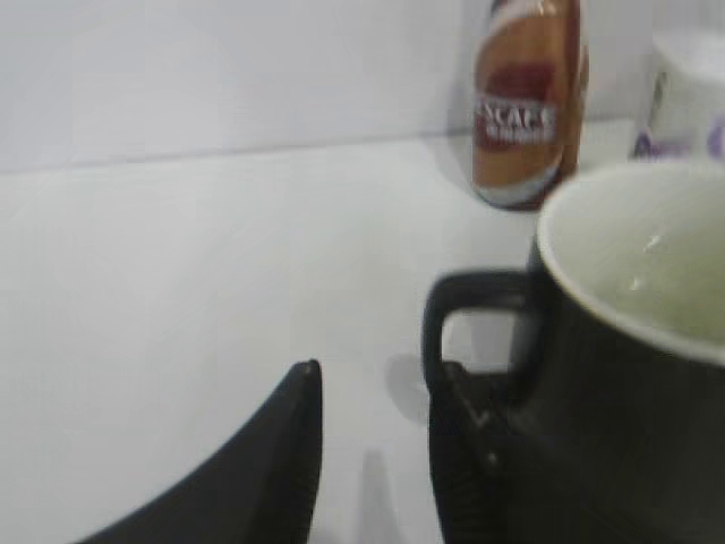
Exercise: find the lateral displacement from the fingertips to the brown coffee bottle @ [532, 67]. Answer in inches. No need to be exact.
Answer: right: 3 inches
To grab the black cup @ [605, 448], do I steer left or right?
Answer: right
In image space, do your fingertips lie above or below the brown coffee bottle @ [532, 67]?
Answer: below
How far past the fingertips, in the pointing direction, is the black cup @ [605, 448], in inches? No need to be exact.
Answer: approx. 1 inch
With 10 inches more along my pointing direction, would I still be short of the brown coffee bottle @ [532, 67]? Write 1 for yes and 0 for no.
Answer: 0
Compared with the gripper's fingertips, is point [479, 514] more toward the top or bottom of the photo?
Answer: bottom
